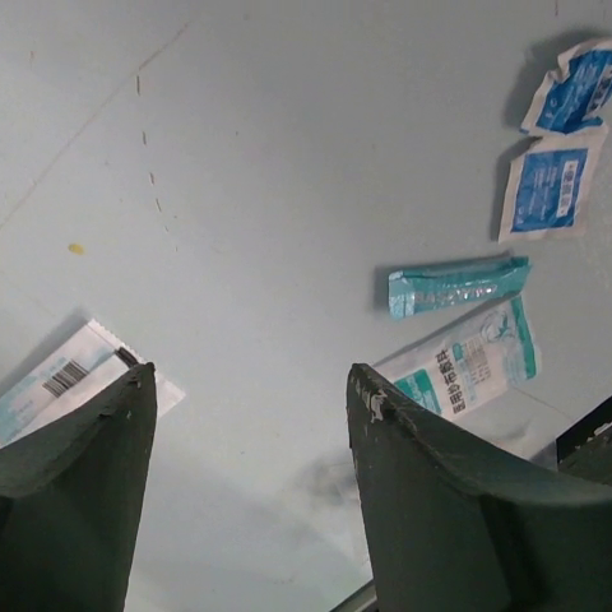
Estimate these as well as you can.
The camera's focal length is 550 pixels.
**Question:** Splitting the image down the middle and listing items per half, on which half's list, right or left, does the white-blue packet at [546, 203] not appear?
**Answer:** left

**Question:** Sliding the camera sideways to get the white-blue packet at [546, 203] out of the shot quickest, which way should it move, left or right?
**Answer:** left

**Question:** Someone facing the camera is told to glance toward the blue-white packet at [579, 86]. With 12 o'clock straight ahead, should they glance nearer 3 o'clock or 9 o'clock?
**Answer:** 9 o'clock

